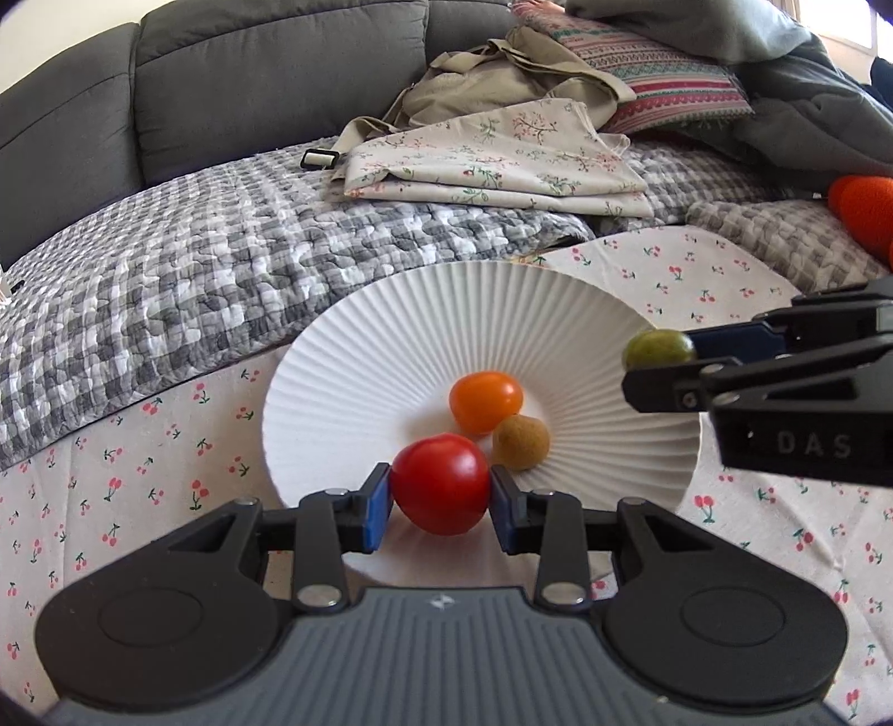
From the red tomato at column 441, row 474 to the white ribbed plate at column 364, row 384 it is 10.5 centimeters.
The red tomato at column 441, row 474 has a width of 3.3 centimeters.
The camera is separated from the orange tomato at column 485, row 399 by 20.1 centimeters.
